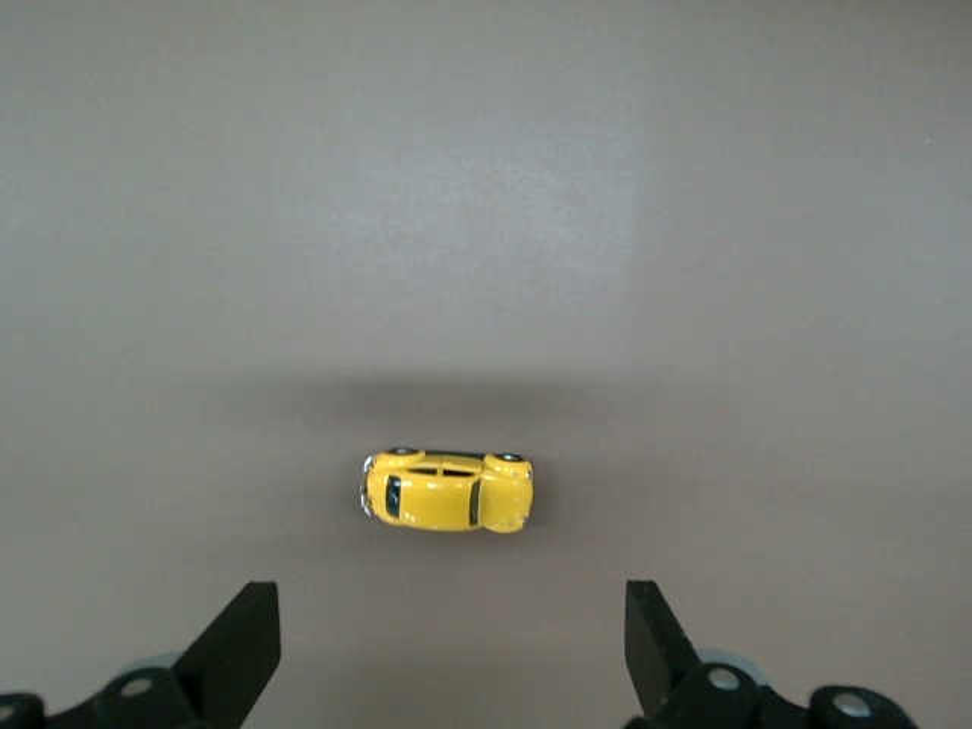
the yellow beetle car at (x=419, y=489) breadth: 4.9cm
